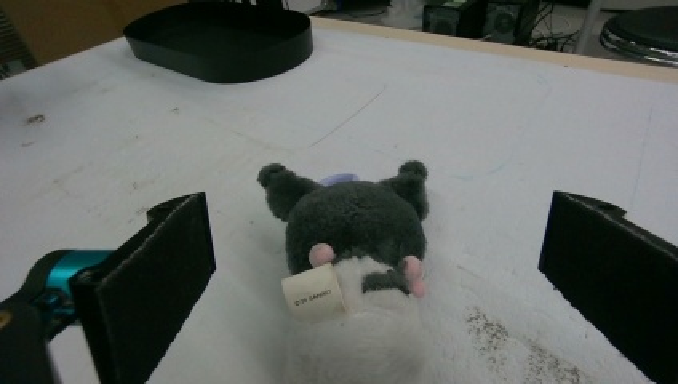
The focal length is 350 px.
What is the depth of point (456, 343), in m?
0.150
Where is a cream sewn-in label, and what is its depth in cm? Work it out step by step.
Position in the image: (312, 290)
Endpoints: (289, 304), (339, 287)
Span in pixels = √((339 - 289)² + (304 - 287)²) = 53 px
Actual span ≈ 1.7 cm
Distance = focal length · actual span / span in pixels = 350 · 1.7 / 53 = 11.2 cm
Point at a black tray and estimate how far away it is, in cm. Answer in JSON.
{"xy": [219, 42], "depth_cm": 47.2}
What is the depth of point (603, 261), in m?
0.076
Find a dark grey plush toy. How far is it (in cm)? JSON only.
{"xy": [360, 216], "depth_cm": 14.4}
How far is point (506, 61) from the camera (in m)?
0.345
